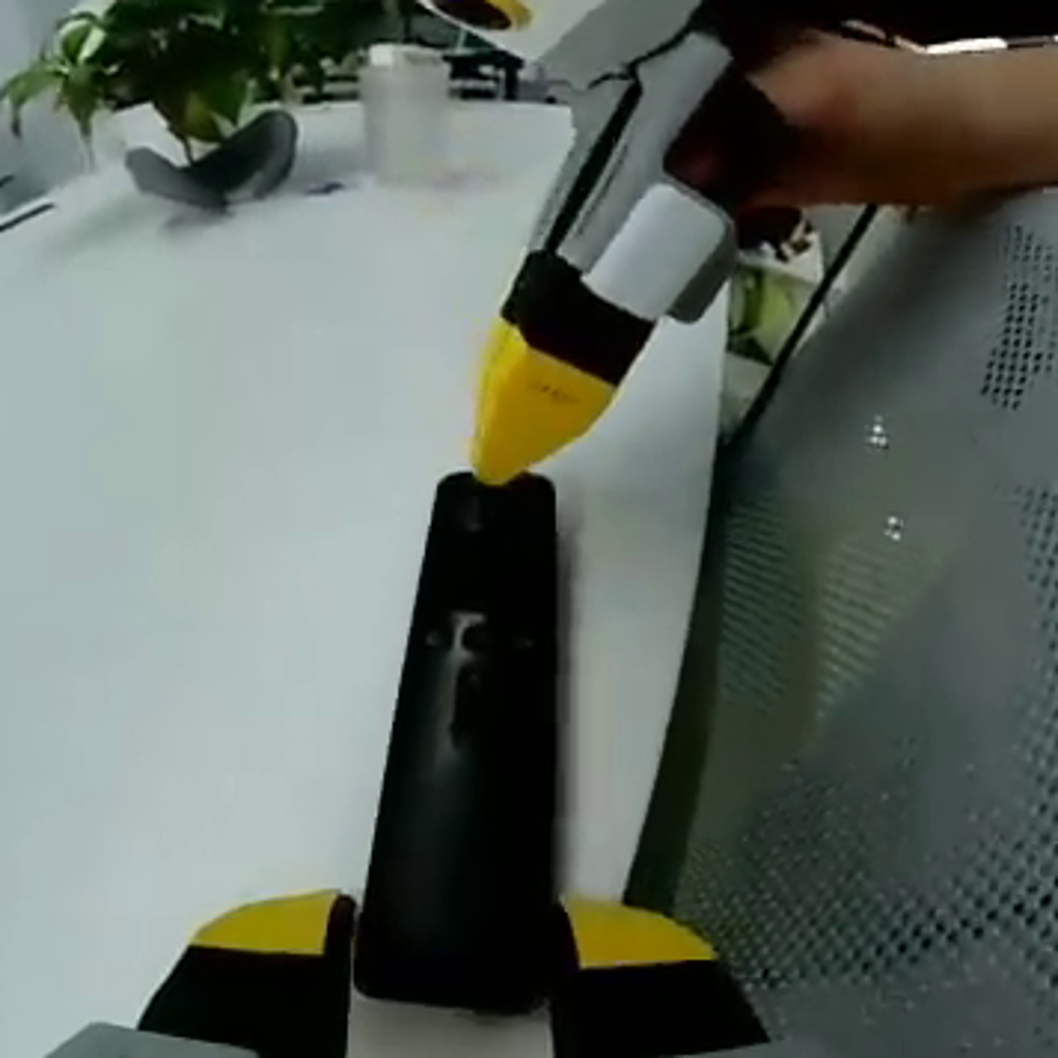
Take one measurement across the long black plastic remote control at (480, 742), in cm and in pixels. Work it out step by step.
Real size ≈ 3.4 cm
Edges: (394, 732), (553, 751)
Apparent size = √((553 − 394)² + (751 − 732)²) = 160 px
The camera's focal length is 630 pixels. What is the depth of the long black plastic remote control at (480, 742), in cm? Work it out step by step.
Depth = focal length × real size ÷ apparent size = 630 × 3.4 ÷ 160 = 13.4 cm
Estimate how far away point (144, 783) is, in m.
0.144
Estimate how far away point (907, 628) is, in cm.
11.9
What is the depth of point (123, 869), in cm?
12.7
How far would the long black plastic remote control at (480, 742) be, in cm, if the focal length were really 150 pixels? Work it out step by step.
Depth = focal length × real size ÷ apparent size = 150 × 3.4 ÷ 160 = 3.2 cm
